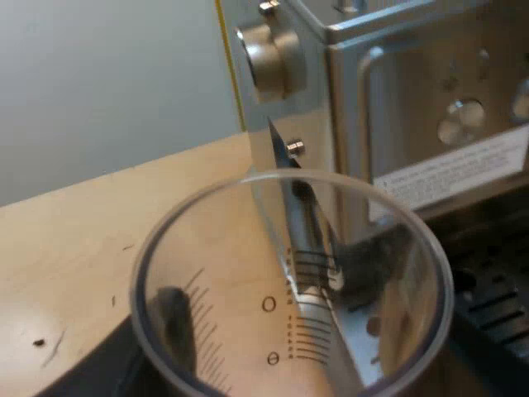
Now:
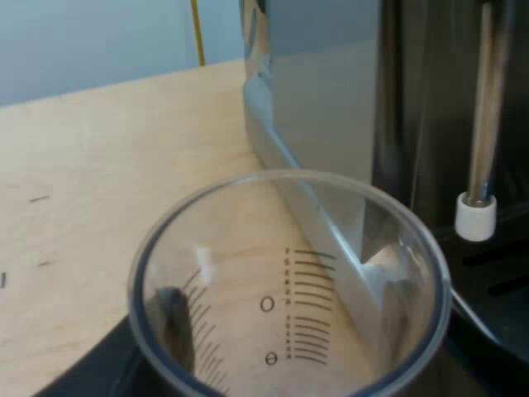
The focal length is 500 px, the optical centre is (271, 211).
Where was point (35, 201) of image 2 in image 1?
[131, 251]
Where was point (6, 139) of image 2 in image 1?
[108, 206]
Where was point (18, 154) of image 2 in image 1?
[117, 217]
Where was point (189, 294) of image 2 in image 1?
moved
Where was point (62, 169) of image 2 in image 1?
[144, 228]
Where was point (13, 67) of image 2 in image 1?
[94, 116]
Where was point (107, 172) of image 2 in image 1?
hidden
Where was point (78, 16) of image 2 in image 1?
[140, 74]
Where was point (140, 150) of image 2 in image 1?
hidden
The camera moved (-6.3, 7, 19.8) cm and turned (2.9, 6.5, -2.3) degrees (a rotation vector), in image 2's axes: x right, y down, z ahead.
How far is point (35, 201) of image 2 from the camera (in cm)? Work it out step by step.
Same point in image 1: (131, 251)
Lens distortion: small
With the camera's turn undone = (131, 251) rotated by (-2.9, -6.5, 2.3) degrees = (65, 272)
Parallax in y = 272 - 201 = 71 px
Pixels from centre = 272 - 211 = 61 px
Depth = (focal length × move down - pixels from centre × move ahead) / parallax = (500 × 7 - 61 × 19.8) / 71 = (3500 - 1207.8) / 71 = 2292.2 / 71 = 32.3 cm
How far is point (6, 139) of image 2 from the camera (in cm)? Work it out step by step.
Same point in image 1: (108, 206)
Lens distortion: small
With the camera's turn undone = (108, 206) rotated by (-2.9, -6.5, 2.3) degrees = (42, 224)
Parallax in y = 224 - 139 = 85 px
Pixels from centre = 224 - 211 = 13 px
Depth = (focal length × move down - pixels from centre × move ahead) / parallax = (500 × 7 - 13 × 19.8) / 85 = (3500 - 257.4) / 85 = 3242.6 / 85 = 38.1 cm
